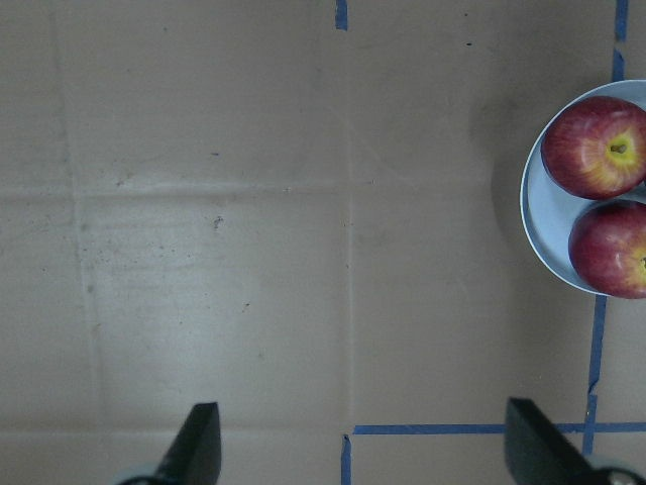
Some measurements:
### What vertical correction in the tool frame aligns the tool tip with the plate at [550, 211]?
Move the gripper 6.0cm up.

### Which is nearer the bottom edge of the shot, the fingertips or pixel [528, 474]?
Pixel [528, 474] is nearer the bottom of the shot than the fingertips.

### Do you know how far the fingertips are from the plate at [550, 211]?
31.7cm in a straight line.

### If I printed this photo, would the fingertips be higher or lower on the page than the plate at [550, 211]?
In the photo, the fingertips appear lower than the plate at [550, 211].

